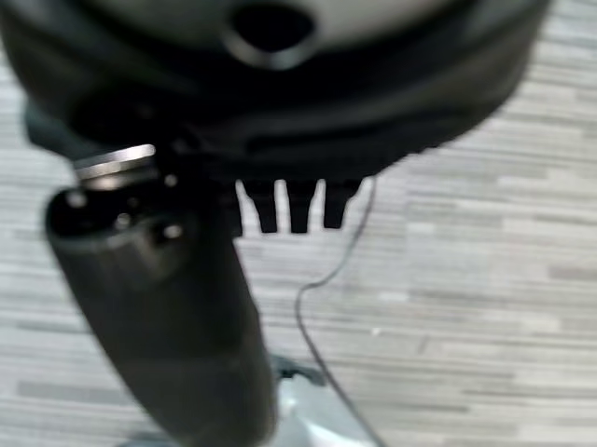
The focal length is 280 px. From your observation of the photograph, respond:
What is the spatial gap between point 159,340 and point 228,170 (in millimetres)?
45

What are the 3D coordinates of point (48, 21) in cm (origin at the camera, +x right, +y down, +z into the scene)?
(-3.6, -3.0, 3.9)

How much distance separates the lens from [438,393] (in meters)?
0.654

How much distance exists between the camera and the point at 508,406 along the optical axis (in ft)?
2.178

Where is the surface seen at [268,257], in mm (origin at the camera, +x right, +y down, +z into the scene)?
(-70, 63, 667)

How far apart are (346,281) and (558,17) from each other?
92.9 cm

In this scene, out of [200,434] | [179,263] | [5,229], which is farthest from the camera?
[5,229]

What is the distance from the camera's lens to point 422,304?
2.200 feet

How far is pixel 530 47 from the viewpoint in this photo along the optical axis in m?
0.068

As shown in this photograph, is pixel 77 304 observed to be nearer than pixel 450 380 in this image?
Yes

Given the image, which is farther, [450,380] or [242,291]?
[450,380]

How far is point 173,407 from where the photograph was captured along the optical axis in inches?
3.26

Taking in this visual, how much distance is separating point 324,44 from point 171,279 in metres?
0.055

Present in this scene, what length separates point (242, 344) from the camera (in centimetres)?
8.1

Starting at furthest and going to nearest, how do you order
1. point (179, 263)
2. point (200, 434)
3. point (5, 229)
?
point (5, 229) → point (200, 434) → point (179, 263)

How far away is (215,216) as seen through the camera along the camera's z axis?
6.9 cm

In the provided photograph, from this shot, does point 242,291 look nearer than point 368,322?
Yes

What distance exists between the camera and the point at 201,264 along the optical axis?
0.067m

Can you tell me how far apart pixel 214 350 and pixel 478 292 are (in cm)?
76.7

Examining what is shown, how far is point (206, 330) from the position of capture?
2.84 inches

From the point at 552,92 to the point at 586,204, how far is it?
0.304m

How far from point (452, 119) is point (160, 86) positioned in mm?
59

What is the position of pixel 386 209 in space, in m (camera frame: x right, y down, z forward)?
(0.219, -0.052, 0.692)
